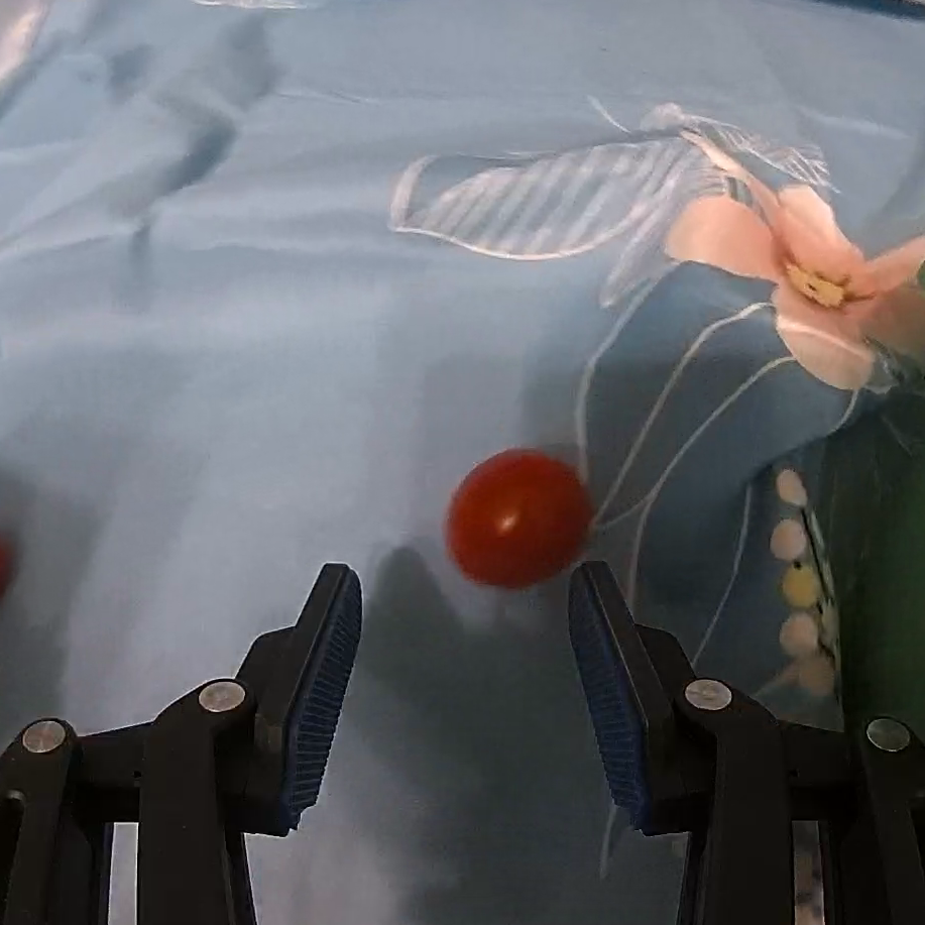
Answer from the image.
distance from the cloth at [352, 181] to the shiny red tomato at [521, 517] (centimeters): 11.5
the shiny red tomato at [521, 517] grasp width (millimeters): 31
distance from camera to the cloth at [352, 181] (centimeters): 17.4
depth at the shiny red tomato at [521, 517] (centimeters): 12.1
